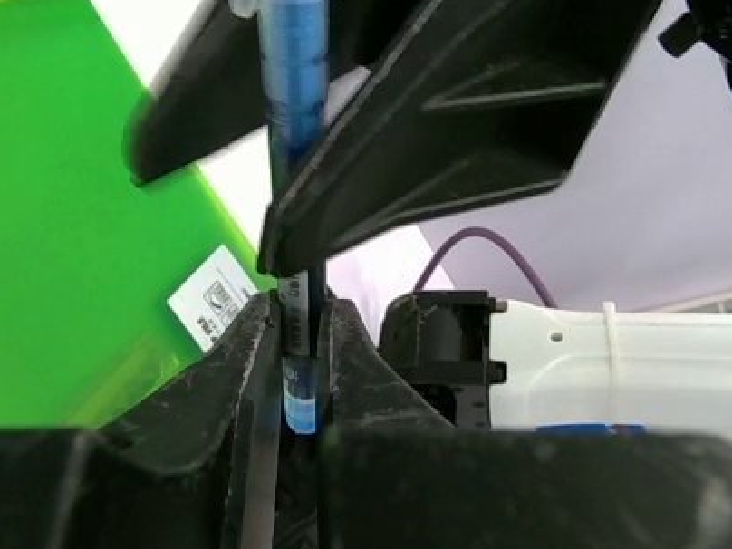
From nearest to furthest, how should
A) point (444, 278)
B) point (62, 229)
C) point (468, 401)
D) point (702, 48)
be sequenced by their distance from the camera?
point (62, 229) → point (468, 401) → point (702, 48) → point (444, 278)

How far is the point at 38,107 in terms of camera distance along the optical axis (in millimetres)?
368

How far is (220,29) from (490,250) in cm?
64.8

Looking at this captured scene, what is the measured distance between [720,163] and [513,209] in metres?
0.184

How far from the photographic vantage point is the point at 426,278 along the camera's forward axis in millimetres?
710

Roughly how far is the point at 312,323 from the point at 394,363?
0.274 meters

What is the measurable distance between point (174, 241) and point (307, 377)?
30.0cm

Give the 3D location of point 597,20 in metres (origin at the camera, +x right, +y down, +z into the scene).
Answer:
(0.044, -0.049, 0.136)

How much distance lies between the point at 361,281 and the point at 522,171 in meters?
0.468

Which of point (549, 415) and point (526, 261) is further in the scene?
point (526, 261)

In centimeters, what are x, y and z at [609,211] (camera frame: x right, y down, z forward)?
(23.1, -6.1, 68.2)

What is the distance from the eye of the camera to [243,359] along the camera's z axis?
0.106 m

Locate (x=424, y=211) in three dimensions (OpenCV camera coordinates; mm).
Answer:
(11, -12, 138)

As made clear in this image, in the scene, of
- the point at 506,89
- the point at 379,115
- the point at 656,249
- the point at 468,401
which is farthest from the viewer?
the point at 656,249

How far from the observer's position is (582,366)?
15.46 inches

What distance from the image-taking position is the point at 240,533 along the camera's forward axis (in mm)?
78

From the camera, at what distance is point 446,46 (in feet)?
0.360

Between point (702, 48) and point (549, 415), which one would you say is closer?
point (549, 415)

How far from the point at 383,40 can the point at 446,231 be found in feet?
1.931

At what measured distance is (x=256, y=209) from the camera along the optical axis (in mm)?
513

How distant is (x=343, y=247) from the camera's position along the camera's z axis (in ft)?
0.407

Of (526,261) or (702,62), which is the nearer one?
(702,62)

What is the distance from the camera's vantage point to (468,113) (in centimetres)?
13.1
